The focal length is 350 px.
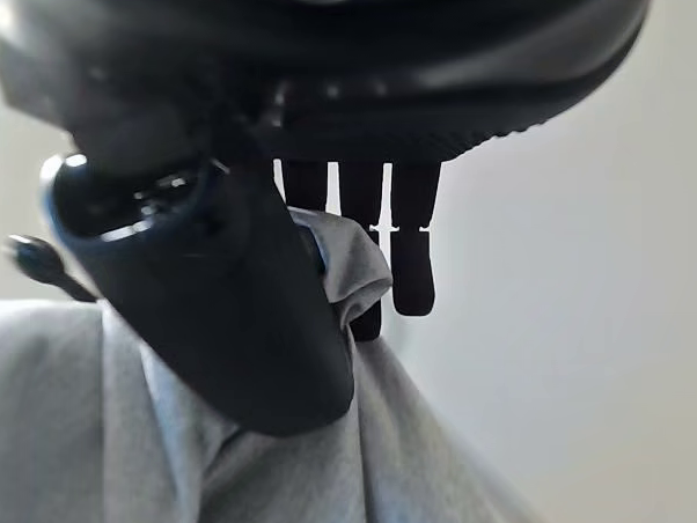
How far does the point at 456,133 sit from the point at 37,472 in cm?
10.8

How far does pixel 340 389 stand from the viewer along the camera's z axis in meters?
0.087

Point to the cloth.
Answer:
[92,444]

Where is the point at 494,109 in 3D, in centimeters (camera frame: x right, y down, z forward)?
(2.7, -2.8, 6.7)

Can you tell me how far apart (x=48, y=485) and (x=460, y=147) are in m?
0.111

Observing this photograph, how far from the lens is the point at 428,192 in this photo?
0.470 feet

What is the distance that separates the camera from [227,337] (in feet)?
0.233

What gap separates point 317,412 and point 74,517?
0.051m

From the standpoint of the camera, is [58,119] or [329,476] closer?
[58,119]

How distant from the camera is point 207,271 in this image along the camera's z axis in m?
0.063

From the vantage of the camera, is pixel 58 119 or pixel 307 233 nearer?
pixel 58 119

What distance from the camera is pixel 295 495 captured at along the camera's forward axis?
0.081 meters

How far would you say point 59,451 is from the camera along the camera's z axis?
6.9cm

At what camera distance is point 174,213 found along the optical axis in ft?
0.190

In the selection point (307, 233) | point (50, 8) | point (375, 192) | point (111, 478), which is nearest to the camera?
point (50, 8)

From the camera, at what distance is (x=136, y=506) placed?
68 mm

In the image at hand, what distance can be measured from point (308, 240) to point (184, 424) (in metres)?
0.052

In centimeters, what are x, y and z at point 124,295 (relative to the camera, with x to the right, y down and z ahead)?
(-4.1, 0.6, 6.4)
